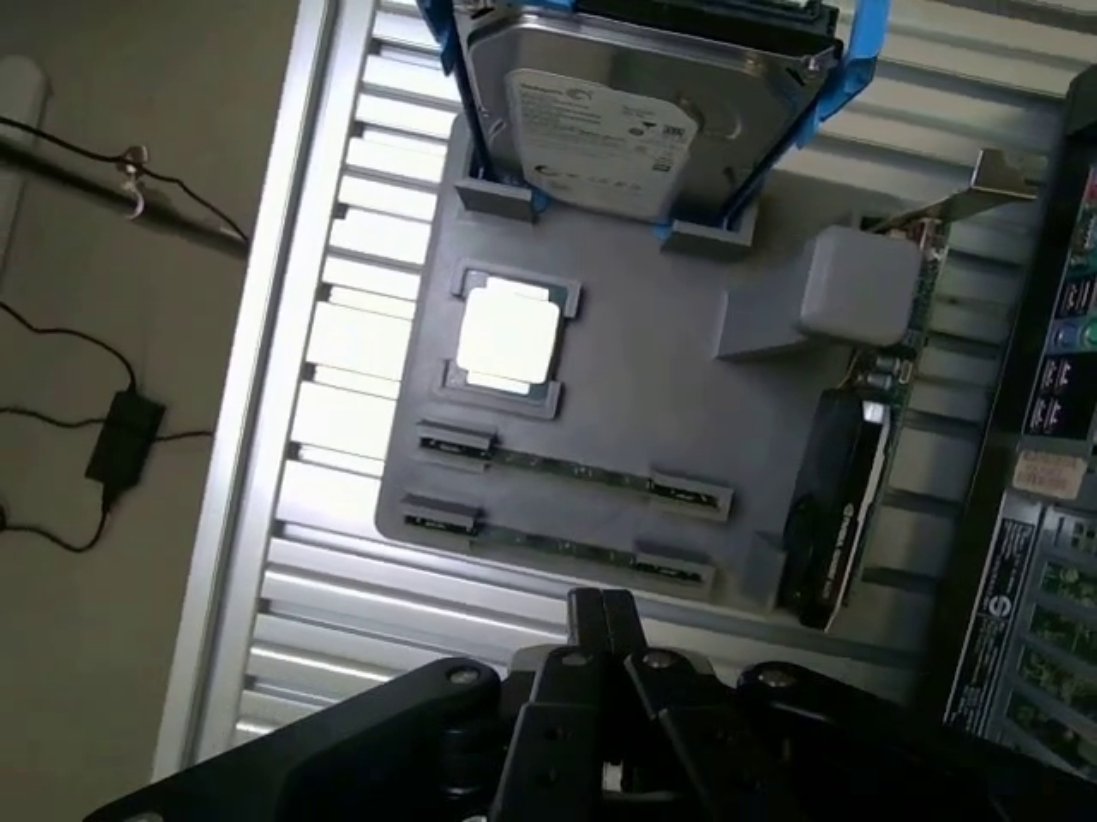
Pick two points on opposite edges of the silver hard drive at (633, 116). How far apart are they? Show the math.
True size ≈ 10.1 cm
Edge pixels: (474, 104), (792, 129)
Apparent size = √((792 - 474)² + (129 - 104)²) = 319 px
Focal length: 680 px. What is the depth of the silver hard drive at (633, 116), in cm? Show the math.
Depth = focal length · true size / apparent size = 680 · 10.1 / 319 = 21.5 cm
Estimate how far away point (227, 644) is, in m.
0.34
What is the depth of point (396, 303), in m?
0.33
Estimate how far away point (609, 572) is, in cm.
32.3
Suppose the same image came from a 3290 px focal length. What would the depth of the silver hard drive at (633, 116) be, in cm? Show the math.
Depth = focal length · true size / apparent size = 3290 · 10.1 / 319 = 104.2 cm
